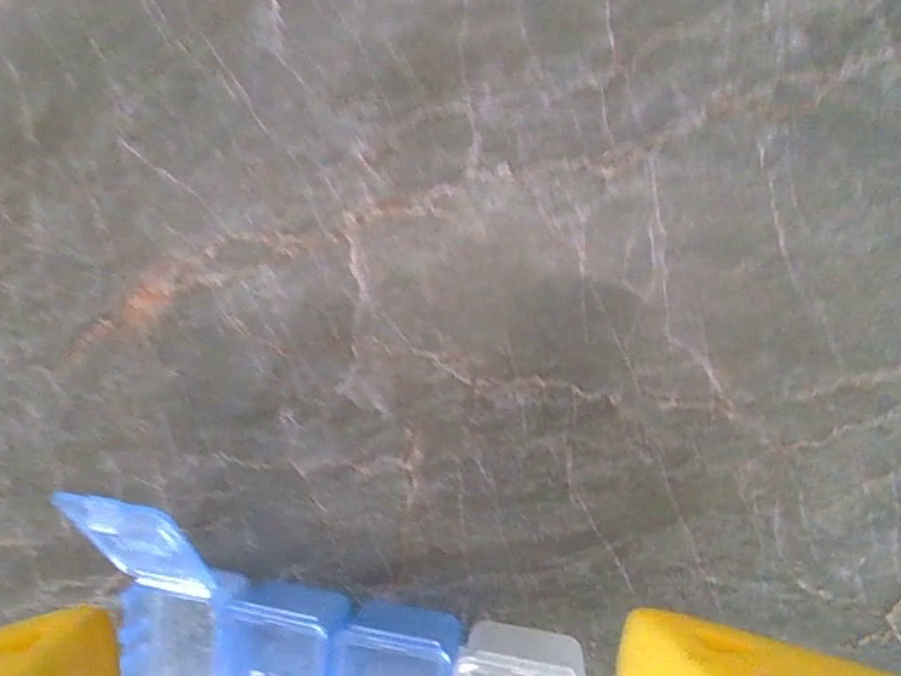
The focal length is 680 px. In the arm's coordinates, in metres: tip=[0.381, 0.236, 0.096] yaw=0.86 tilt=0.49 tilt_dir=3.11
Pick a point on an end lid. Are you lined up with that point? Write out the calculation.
End lid: at (134, 534)
Going straight down, the gripper lands at: (466, 506)
Error right in the image ≈ -0.065 m
Error up in the image ≈ -0.002 m
Image right, in the arm's axes = (cos(yaw), sin(yaw)) = (cos(0.86), sin(0.86)) = (0.652, 0.758)
Image up, in the arm's axes = (-sin(yaw), cos(yaw)) = (-0.758, 0.652)
Move = error right * image right + error up * image up = -0.065 * (0.652, 0.758) + (-0.002) * (-0.758, 0.652) = (-0.041, -0.051) m
New position = tip + move = (0.381, 0.236) + (-0.041, -0.051) = (0.340, 0.185) m
Length of the move = sqrt((-0.041)^2 + (-0.051)^2) = 0.065 m
Lined up (within 0.02 m)? 0.065 >= 0.02, so no
